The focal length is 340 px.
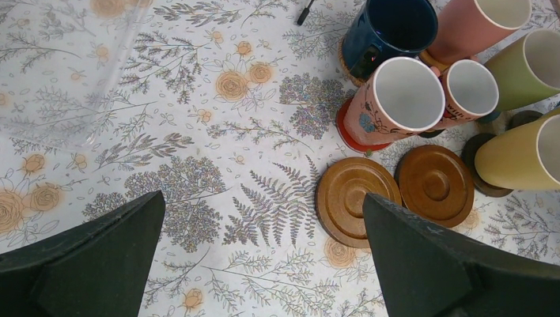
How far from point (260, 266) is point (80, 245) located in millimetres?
311

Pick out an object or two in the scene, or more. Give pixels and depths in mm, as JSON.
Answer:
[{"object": "red coaster", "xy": [357, 146], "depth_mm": 435}]

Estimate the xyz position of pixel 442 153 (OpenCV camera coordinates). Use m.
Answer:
(0.214, -0.006, 0.454)

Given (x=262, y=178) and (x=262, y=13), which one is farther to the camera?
(x=262, y=13)

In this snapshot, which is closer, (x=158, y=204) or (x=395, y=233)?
(x=395, y=233)

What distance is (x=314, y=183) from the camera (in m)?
0.415

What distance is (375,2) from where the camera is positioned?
40.6 centimetres

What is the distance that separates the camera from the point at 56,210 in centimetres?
34.3

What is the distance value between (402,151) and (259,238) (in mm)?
220

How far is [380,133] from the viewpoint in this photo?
366 millimetres

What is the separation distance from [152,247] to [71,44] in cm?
36.0

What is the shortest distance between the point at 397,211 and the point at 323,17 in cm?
41.7

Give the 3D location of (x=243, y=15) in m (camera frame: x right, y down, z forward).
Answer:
(-0.049, -0.189, 0.447)

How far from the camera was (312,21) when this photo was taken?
0.470 m

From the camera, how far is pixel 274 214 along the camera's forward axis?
1.296 feet

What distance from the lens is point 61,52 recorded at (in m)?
0.380

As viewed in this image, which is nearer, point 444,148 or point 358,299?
point 358,299

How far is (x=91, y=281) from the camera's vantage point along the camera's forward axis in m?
0.086
